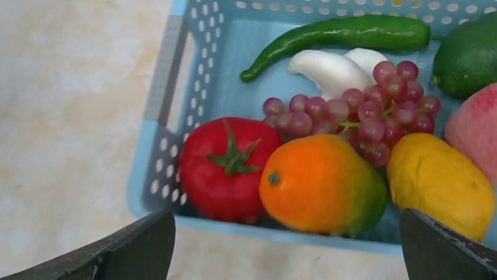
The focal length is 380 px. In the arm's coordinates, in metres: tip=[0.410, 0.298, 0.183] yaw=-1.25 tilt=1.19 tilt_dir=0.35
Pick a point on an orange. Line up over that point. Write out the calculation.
Orange: at (318, 184)
Where the gripper would land: (297, 240)
Gap right in the image ≈ 0.013 m
Gap up in the image ≈ 0.027 m
Image right, in the arm's axes = (cos(yaw), sin(yaw)) = (cos(-1.25), sin(-1.25)) = (0.315, -0.949)
Image up, in the arm's axes = (-sin(yaw), cos(yaw)) = (0.949, 0.315)
Move = gap right × image right + gap up × image up = 0.013 × (0.315, -0.949) + 0.027 × (0.949, 0.315) = (0.030, -0.004) m
Target = tip + move = (0.410, 0.298) + (0.030, -0.004) = (0.440, 0.294) m
Distance to move = √(0.030² + (-0.004)²) = 0.030 m
Lined up before the move (within 0.02 m)? 0.030 ≥ 0.02, so no
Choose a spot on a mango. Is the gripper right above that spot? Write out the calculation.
Mango: at (440, 184)
Where the gripper would land: (297, 240)
Gap right in the image ≈ 0.091 m
Gap up in the image ≈ 0.037 m
Image right, in the arm's axes = (cos(yaw), sin(yaw)) = (cos(-1.25), sin(-1.25)) = (0.315, -0.949)
Image up, in the arm's axes = (-sin(yaw), cos(yaw)) = (0.949, 0.315)
Move = gap right × image right + gap up × image up = 0.091 × (0.315, -0.949) + 0.037 × (0.949, 0.315) = (0.064, -0.075) m
Target = tip + move = (0.410, 0.298) + (0.064, -0.075) = (0.474, 0.223) m
Distance to move = √(0.064² + (-0.075)²) = 0.099 m
Lined up (within 0.02 m)? 0.099 ≥ 0.02, so no
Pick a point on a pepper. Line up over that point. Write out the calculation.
Pepper: at (375, 33)
Where the gripper would land: (297, 240)
Gap right in the image ≈ 0.062 m
Gap up in the image ≈ 0.174 m
Image right, in the arm's axes = (cos(yaw), sin(yaw)) = (cos(-1.25), sin(-1.25)) = (0.315, -0.949)
Image up, in the arm's axes = (-sin(yaw), cos(yaw)) = (0.949, 0.315)
Move = gap right × image right + gap up × image up = 0.062 × (0.315, -0.949) + 0.174 × (0.949, 0.315) = (0.185, -0.004) m
Target = tip + move = (0.410, 0.298) + (0.185, -0.004) = (0.595, 0.294) m
Distance to move = √(0.185² + (-0.004)²) = 0.185 m
Lined up before the move (within 0.02 m)? 0.185 ≥ 0.02, so no
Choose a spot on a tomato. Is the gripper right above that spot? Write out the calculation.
Tomato: at (223, 166)
Where the gripper would land: (297, 240)
Gap right in the image ≈ -0.051 m
Gap up in the image ≈ 0.051 m
Image right, in the arm's axes = (cos(yaw), sin(yaw)) = (cos(-1.25), sin(-1.25)) = (0.315, -0.949)
Image up, in the arm's axes = (-sin(yaw), cos(yaw)) = (0.949, 0.315)
Move = gap right × image right + gap up × image up = -0.051 × (0.315, -0.949) + 0.051 × (0.949, 0.315) = (0.032, 0.064) m
Target = tip + move = (0.410, 0.298) + (0.032, 0.064) = (0.442, 0.362) m
Distance to move = √(0.032² + 0.064²) = 0.072 m
Lined up (within 0.02 m)? 0.072 ≥ 0.02, so no
